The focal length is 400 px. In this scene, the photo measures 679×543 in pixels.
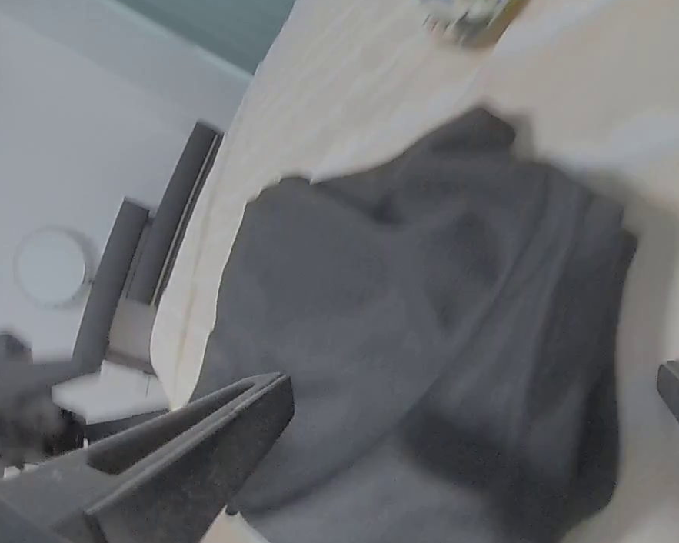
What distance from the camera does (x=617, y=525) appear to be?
2.99 inches

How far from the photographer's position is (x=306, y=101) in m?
0.49

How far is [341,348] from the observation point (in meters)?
0.19

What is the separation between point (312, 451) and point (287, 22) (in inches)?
56.69

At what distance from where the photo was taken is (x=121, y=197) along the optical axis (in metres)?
2.48

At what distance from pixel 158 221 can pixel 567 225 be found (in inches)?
105.13

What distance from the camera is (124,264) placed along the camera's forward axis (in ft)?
7.95

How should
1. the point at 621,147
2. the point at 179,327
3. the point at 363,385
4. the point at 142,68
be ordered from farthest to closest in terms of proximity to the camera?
the point at 142,68, the point at 179,327, the point at 363,385, the point at 621,147

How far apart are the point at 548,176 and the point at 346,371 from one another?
0.404ft

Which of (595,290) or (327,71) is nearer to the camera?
(595,290)

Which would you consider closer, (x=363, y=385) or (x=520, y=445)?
(x=520, y=445)

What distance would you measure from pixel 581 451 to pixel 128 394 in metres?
2.97

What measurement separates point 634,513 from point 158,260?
268.2 centimetres

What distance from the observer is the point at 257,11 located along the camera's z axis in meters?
2.04

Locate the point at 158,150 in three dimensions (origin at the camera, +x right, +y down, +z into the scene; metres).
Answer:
(-1.202, -0.716, 2.513)

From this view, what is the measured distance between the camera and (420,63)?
23.6 cm

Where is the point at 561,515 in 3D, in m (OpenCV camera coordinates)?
(0.049, 0.063, 0.083)

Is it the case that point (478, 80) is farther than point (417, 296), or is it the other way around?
point (478, 80)

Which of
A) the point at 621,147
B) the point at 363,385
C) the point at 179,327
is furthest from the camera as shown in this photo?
the point at 179,327

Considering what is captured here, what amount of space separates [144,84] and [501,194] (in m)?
2.88

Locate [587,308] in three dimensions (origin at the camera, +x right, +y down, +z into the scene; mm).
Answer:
(58, 11, 85)

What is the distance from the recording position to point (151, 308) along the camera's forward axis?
2532mm

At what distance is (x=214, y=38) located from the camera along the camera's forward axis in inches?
92.35
